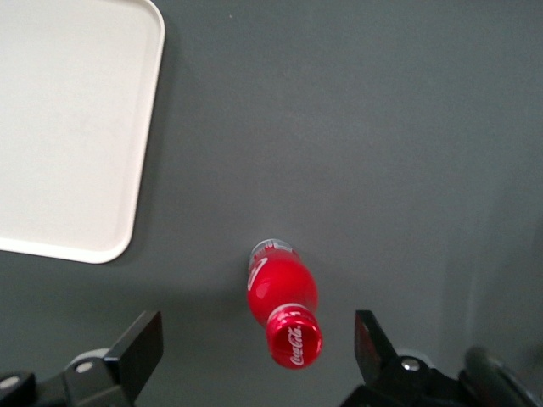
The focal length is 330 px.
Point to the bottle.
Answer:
(283, 297)

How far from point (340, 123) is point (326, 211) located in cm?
9.4

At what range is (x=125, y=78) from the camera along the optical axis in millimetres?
321

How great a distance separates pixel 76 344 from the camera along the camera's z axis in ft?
1.064

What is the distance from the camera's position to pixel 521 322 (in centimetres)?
37.1

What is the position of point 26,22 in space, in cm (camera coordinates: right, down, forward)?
(-23.7, -17.4, 31.0)

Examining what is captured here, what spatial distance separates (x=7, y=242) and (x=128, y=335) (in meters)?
0.287

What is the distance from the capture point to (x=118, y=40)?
319 millimetres

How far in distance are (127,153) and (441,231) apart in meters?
0.341

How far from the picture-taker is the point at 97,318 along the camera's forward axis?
326 millimetres

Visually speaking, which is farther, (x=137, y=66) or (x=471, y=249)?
(x=471, y=249)

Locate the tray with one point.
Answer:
(76, 127)

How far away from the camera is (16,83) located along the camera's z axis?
0.311 m

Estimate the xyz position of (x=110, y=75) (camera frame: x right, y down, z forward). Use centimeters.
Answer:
(-16.2, -12.7, 32.0)

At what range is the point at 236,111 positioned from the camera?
332 mm

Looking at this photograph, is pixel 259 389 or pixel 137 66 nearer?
pixel 137 66

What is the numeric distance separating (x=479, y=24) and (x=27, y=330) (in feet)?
1.866

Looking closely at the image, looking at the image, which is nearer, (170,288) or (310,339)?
(310,339)

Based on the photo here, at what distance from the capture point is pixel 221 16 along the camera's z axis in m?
0.327
